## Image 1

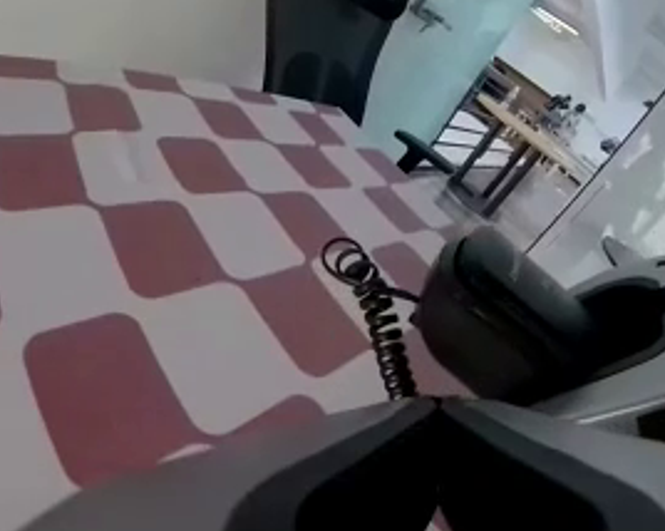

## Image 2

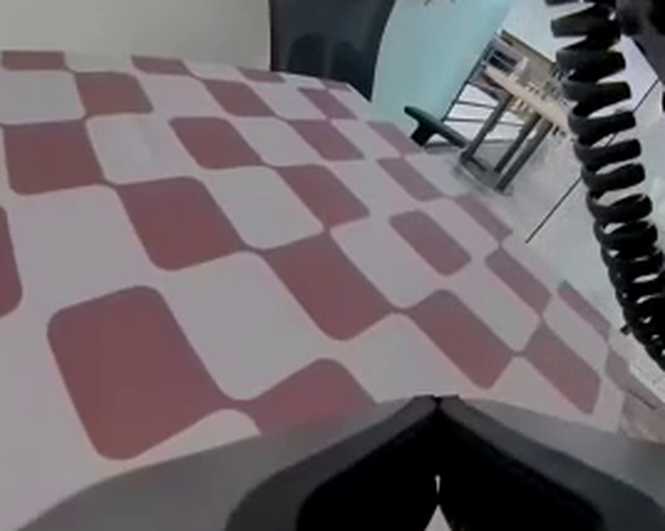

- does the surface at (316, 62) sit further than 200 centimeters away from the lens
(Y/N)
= N
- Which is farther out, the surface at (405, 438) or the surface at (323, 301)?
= surface at (323, 301)
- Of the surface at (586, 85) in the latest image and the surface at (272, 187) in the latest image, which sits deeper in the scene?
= surface at (272, 187) in the latest image
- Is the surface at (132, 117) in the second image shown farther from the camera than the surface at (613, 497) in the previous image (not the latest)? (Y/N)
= Y
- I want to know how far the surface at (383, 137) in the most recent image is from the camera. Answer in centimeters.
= 50.2
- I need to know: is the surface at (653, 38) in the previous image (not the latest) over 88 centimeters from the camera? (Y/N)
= Y
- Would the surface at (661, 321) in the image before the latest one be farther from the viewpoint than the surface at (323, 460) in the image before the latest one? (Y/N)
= Y
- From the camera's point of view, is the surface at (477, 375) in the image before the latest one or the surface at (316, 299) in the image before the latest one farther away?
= surface at (316, 299) in the image before the latest one
